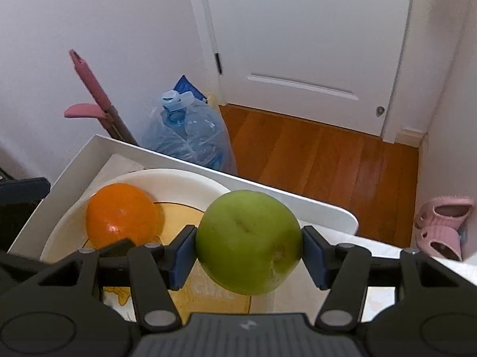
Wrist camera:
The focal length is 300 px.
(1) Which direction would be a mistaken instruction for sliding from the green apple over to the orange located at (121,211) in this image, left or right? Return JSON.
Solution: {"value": "right"}
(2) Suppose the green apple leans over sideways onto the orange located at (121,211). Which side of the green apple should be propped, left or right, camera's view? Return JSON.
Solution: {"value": "left"}
